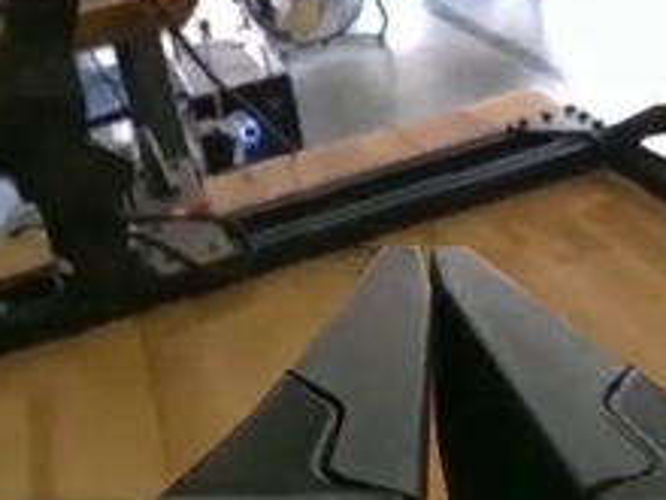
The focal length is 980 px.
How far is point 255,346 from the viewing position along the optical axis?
602 mm

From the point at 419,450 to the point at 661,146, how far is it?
2.229 ft

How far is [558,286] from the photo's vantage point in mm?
595

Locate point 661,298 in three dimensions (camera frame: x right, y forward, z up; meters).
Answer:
(0.185, 0.562, -0.026)

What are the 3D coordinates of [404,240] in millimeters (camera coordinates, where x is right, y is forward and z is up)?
(49, 681, 8)

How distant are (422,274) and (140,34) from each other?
4.977 feet

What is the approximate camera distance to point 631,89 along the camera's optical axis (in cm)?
299.4

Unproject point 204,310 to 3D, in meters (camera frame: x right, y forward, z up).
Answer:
(-0.083, 0.650, -0.037)

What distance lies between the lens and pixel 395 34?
12.844 ft

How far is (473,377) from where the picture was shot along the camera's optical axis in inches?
3.40

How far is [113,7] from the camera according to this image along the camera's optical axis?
1.511m

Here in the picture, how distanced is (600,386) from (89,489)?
1.557ft

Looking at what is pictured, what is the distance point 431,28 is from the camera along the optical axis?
391.2 cm

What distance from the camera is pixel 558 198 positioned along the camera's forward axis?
2.270ft

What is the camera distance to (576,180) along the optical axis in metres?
0.709
